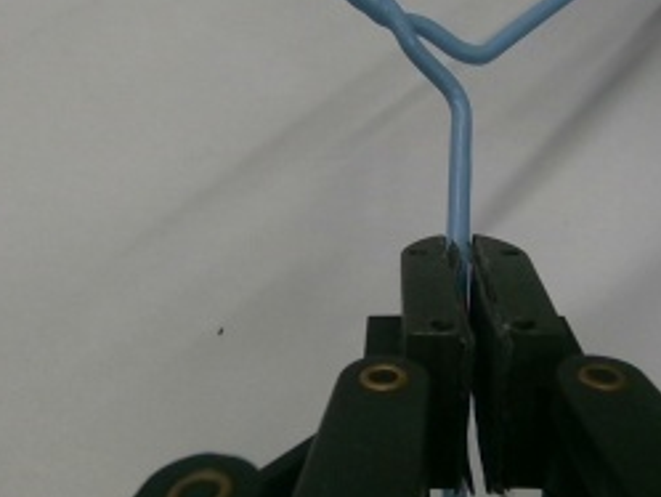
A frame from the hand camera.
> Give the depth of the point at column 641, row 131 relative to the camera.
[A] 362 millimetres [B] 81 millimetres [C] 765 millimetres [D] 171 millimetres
D
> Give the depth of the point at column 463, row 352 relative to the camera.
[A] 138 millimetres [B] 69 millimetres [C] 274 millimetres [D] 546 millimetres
B
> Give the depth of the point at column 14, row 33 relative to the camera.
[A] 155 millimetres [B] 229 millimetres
B
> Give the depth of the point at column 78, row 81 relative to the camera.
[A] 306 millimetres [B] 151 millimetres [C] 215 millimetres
C
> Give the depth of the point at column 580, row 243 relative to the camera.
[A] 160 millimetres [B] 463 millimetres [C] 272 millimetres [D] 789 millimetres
A
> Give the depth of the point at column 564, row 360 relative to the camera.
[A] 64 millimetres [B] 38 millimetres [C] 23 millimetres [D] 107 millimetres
A
